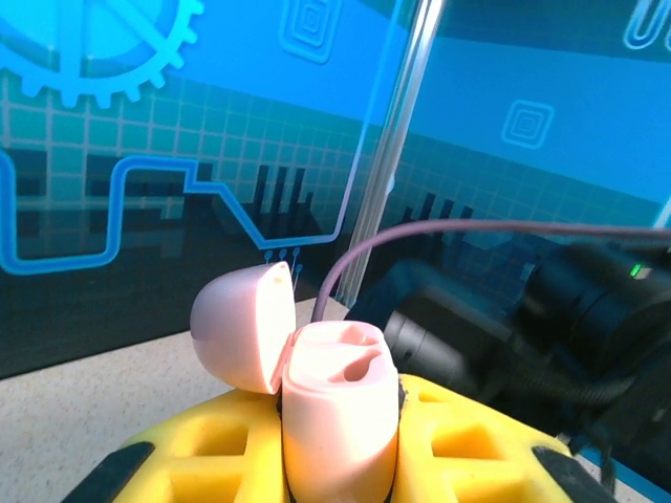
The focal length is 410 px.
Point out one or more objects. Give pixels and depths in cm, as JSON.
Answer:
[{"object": "open pinkish-beige charging case", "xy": [333, 419], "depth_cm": 6.1}]

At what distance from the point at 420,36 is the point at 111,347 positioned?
2.596ft

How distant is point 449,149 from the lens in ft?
2.689

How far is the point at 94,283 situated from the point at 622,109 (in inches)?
32.43

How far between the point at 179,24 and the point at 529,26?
1.898ft

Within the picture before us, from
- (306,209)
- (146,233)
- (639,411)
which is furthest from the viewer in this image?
(306,209)

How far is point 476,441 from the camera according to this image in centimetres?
6.7

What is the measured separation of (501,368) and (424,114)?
758mm

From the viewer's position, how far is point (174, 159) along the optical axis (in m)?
0.570

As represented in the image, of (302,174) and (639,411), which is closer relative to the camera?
(639,411)

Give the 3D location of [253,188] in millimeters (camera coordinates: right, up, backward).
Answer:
(-139, 106, -692)

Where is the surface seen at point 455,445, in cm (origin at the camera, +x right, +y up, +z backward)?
(2.0, -3.2, -6.7)

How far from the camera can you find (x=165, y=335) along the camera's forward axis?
2.209ft

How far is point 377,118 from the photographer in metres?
0.859

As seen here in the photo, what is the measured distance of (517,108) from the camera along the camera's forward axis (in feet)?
2.393

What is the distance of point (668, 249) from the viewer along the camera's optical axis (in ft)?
0.675

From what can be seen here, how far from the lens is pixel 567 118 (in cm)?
68.0

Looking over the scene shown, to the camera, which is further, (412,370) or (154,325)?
(154,325)
